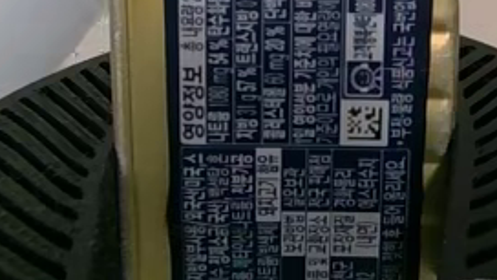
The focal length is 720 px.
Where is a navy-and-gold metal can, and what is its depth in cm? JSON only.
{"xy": [287, 33], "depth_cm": 9.8}
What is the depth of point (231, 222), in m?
0.101
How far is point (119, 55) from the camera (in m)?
0.097
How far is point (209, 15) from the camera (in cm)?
9.7
